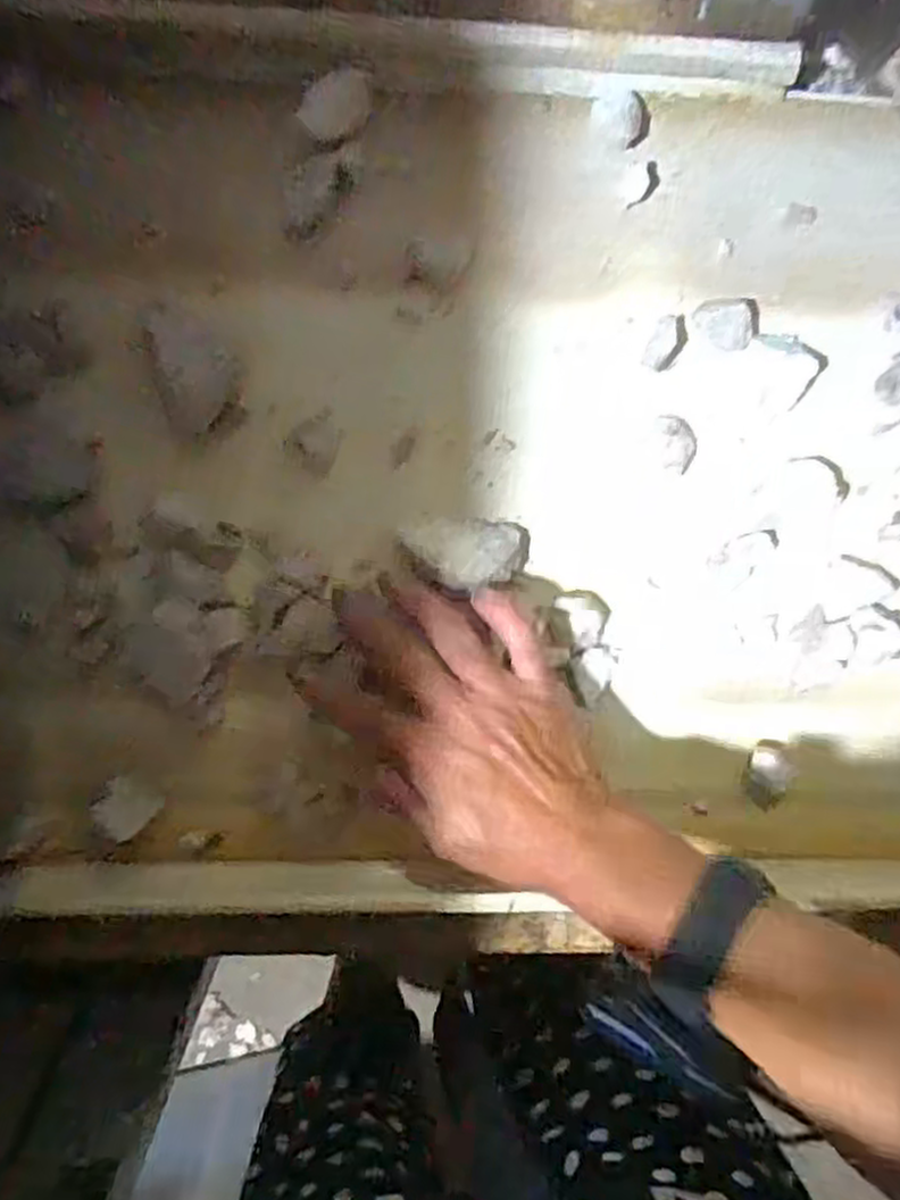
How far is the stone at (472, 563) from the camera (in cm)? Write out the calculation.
Opposite edges: (398, 545), (529, 547)
Actual size ≈ 6.4 cm
Size in pixels = √((529 − 398)² + (547 − 545)²) = 131 px
Focal length ≈ 850 px
Distance from the camera = focal length × actual size / size in pixels = 850 × 6.4 / 131 = 41.5 cm
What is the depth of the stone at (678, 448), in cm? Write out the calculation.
Opposite edges: (674, 415), (680, 475)
Actual size ≈ 3.0 cm
Size in pixels = √((680 − 674)² + (475 − 415)²) = 60 px
Distance from the camera = focal length × actual size / size in pixels = 850 × 3.0 / 60 = 42.5 cm
